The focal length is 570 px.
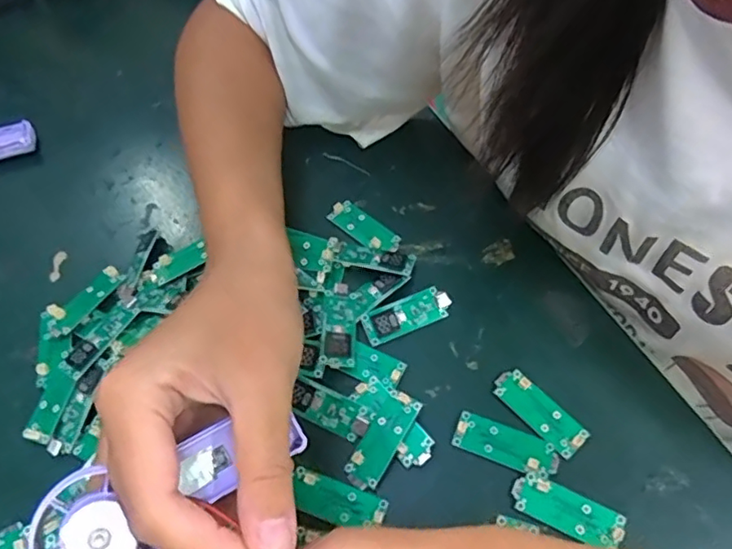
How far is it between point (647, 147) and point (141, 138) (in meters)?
0.330

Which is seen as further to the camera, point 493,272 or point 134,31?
point 134,31

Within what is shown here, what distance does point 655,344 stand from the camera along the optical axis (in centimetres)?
33.3

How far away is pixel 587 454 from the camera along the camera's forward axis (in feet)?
0.945

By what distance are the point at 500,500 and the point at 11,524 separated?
0.773 feet

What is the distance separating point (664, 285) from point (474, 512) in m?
0.150

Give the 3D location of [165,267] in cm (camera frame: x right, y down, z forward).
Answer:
(-11.8, -0.4, 33.6)

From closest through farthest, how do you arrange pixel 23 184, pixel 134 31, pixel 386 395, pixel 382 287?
1. pixel 386 395
2. pixel 382 287
3. pixel 23 184
4. pixel 134 31

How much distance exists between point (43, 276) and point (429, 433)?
9.90 inches

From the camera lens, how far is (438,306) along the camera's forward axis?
0.332 metres

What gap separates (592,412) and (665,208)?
0.113 metres

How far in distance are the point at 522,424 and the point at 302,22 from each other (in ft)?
0.820

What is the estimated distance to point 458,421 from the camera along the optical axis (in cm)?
29.9

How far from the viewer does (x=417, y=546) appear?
7.12 inches

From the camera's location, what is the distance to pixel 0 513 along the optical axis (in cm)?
27.9

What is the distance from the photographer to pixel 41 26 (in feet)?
1.568

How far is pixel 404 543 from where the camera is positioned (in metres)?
0.182

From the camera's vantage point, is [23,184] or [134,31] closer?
[23,184]

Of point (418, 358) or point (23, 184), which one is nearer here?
point (418, 358)

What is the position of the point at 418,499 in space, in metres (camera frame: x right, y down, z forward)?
(0.026, 0.109, 0.278)

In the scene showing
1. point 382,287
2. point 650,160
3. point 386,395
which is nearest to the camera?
point 650,160

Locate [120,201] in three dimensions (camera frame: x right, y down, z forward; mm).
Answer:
(-165, -49, 385)

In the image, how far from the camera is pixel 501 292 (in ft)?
1.110
